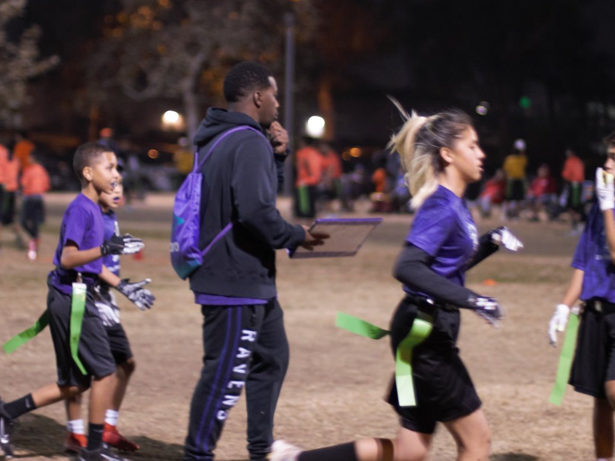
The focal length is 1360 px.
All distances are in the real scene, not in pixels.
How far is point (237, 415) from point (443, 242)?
158 inches

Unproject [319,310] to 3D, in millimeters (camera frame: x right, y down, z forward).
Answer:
(122, 875, 14768)

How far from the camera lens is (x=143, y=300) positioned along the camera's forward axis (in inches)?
274

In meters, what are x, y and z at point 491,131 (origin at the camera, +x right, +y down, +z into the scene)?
(10.03, -5.37, 75.36)

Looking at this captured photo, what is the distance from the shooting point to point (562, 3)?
79.0m

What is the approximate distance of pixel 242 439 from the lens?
8127 mm

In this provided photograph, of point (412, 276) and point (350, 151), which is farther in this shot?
point (350, 151)

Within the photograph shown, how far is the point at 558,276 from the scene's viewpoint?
18831 millimetres

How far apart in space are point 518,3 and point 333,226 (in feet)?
248

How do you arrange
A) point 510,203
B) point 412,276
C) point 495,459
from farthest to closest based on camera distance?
point 510,203
point 495,459
point 412,276

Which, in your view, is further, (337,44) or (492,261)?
(337,44)

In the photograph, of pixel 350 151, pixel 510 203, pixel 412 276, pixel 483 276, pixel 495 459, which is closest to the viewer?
pixel 412 276

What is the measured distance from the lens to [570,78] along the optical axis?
80.2 meters

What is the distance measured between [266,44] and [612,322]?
51.9 metres

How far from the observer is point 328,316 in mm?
14333

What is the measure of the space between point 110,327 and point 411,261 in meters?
2.54

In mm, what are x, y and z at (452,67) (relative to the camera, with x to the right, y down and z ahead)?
(8433, -9517, 80920)

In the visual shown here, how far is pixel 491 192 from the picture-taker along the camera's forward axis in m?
35.3

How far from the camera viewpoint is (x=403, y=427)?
214 inches

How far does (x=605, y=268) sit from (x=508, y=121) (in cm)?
7486

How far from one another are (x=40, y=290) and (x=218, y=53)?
42.4 meters

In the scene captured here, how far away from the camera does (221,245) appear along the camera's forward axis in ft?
20.6

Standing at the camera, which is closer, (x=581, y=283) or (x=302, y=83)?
(x=581, y=283)
